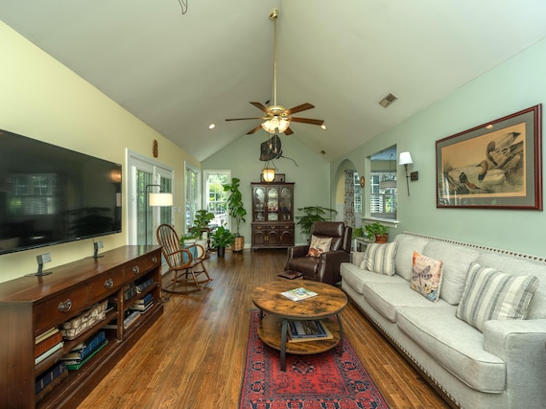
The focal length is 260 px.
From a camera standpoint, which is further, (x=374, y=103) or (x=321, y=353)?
(x=374, y=103)

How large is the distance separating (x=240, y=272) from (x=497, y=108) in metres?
4.31

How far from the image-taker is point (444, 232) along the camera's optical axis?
10.1 ft

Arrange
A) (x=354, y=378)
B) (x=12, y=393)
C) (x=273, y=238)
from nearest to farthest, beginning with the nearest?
(x=12, y=393) < (x=354, y=378) < (x=273, y=238)

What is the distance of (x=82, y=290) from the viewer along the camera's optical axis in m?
1.77

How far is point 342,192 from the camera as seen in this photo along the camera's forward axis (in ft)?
25.4

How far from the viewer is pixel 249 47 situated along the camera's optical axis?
3729 mm

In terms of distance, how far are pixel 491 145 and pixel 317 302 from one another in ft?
6.95

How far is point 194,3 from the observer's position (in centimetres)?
246

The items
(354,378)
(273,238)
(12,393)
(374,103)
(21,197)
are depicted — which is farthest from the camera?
(273,238)

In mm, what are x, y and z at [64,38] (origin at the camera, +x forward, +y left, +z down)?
(2024, 1637, -1302)

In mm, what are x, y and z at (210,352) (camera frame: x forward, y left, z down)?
(2346, 563, 1334)

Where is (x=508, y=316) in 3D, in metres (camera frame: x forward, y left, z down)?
(1.67, -1.46, 0.70)

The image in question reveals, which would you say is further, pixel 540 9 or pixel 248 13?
pixel 248 13

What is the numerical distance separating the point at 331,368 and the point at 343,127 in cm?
445

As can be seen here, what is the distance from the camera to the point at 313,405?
1714mm

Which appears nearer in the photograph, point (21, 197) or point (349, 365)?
point (21, 197)

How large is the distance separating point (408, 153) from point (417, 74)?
1010 mm

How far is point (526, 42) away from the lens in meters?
2.05

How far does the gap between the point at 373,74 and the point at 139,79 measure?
2.84 meters

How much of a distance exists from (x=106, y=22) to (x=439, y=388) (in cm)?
369

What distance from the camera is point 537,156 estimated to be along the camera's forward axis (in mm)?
2023

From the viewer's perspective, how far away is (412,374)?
205 centimetres
